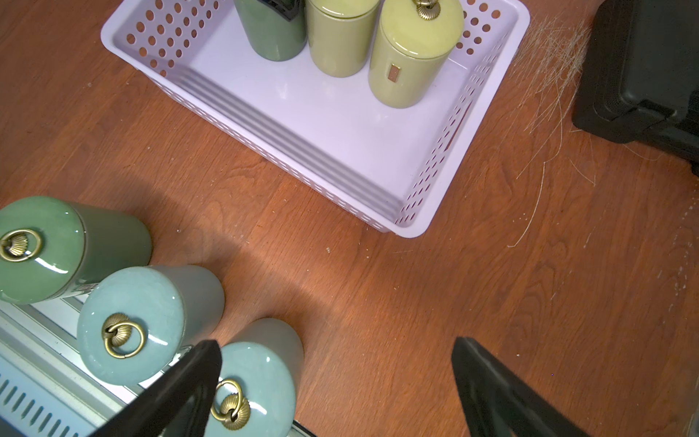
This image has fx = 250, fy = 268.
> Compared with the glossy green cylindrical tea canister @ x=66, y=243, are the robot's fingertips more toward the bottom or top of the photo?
The robot's fingertips are closer to the bottom edge than the glossy green cylindrical tea canister @ x=66, y=243.
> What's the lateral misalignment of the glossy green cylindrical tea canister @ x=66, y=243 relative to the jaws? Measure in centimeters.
Probably 21.1 cm to the left.
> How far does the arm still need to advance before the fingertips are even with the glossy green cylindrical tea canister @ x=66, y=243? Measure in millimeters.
95 mm or so.
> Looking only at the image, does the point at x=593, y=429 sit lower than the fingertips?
Yes.
